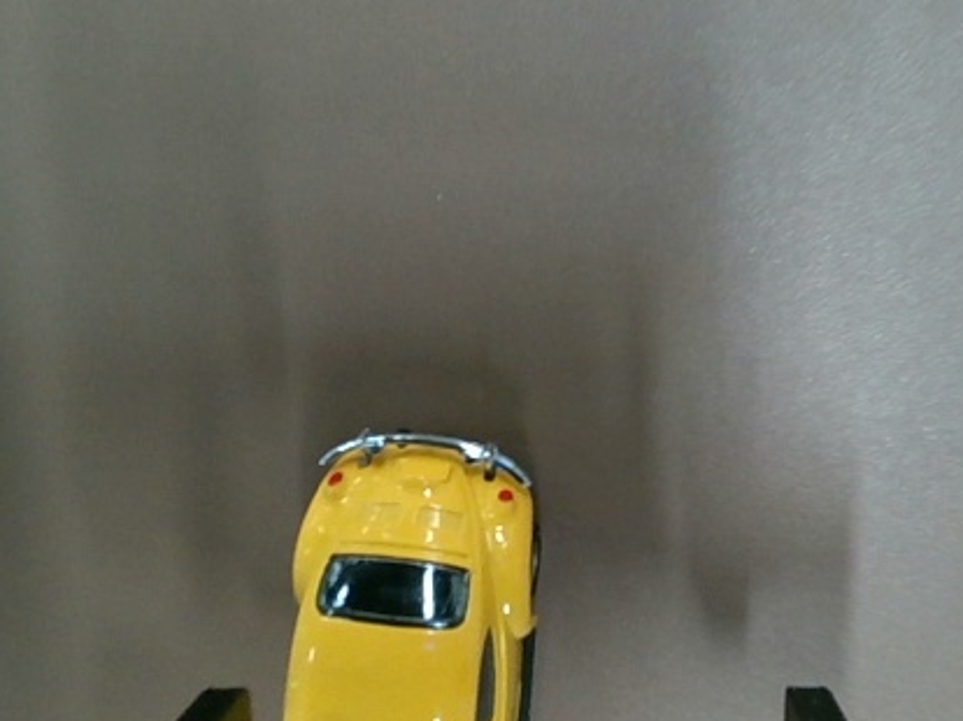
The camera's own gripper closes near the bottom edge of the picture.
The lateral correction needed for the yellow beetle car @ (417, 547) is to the left.
